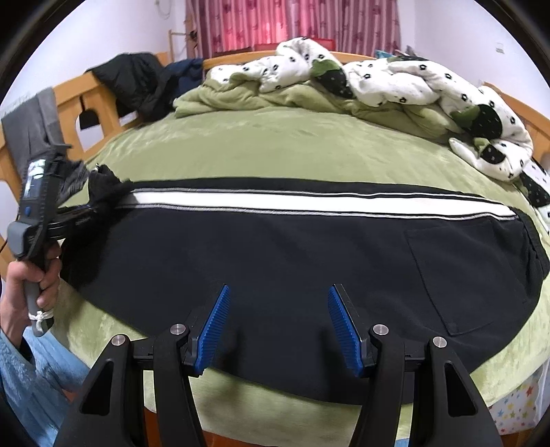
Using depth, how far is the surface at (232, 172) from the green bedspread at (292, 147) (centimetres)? 15.3 centimeters
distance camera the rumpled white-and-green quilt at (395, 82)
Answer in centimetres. 45.4 centimeters
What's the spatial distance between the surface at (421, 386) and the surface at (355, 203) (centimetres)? 24.8 centimeters
